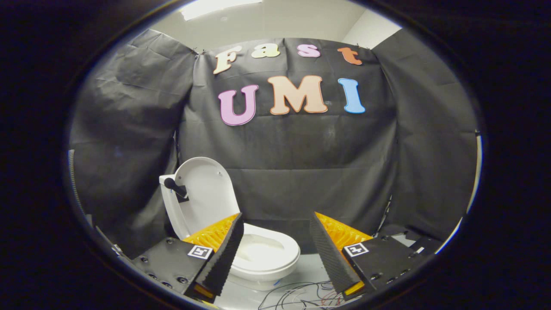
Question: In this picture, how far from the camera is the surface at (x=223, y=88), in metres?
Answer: The camera is 0.834 metres from the surface at (x=223, y=88).

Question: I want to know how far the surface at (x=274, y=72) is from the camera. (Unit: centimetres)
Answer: Looks like 75.2 centimetres.

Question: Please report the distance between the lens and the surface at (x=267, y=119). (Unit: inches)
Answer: I'd estimate 32.0 inches.

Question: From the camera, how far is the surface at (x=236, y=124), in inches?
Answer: The camera is 33.1 inches from the surface at (x=236, y=124).

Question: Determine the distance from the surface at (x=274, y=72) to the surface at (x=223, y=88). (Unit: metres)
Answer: Roughly 0.385 metres in a straight line.

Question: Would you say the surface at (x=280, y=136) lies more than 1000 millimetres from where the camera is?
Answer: no

